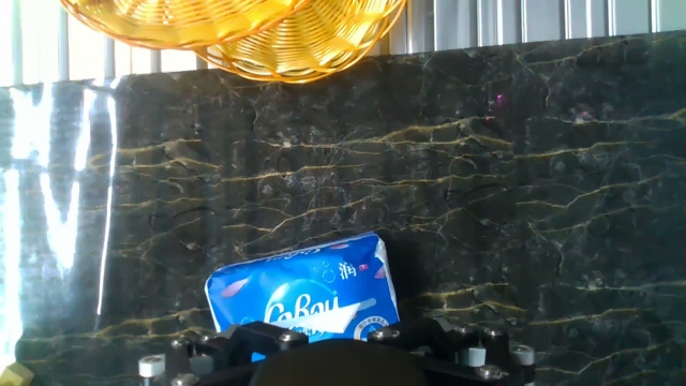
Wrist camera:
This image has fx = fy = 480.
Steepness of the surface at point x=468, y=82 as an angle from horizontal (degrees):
0 deg
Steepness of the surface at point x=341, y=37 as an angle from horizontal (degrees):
32 deg
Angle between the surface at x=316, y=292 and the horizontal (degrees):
7 deg
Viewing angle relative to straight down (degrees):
1 deg
